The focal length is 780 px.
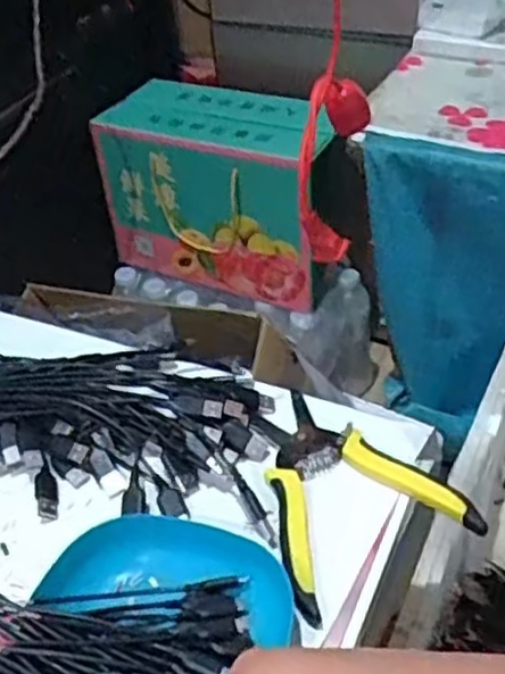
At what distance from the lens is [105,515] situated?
0.509 m

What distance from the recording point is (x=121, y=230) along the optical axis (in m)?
1.149

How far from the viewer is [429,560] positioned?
28.57 inches

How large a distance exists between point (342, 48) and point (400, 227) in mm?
332

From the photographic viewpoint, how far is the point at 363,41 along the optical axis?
994 millimetres

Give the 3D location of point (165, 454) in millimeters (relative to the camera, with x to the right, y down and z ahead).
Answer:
(-57, 76, 518)

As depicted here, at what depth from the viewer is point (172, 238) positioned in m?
1.090

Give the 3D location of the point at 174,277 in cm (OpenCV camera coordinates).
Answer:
(-11.5, -8.7, 114.7)

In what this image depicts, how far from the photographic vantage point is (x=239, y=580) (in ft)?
1.457

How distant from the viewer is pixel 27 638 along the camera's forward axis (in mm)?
405

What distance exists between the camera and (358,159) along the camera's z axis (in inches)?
31.86

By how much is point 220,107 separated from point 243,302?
0.269 m

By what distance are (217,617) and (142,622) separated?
0.131 feet

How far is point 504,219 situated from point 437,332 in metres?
0.174

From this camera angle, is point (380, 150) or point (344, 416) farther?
point (380, 150)

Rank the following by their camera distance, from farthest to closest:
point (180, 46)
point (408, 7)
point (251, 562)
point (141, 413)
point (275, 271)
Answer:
point (180, 46) > point (275, 271) > point (408, 7) > point (141, 413) > point (251, 562)

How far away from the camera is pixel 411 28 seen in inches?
36.69

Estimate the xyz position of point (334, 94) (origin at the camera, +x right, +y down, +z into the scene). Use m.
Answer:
(0.057, -0.168, 0.532)

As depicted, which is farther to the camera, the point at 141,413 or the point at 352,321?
the point at 352,321

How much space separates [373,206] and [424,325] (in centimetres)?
16.2

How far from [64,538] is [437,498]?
0.232 meters

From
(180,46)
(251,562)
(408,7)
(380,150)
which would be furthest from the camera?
(180,46)

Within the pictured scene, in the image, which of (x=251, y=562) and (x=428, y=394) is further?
(x=428, y=394)
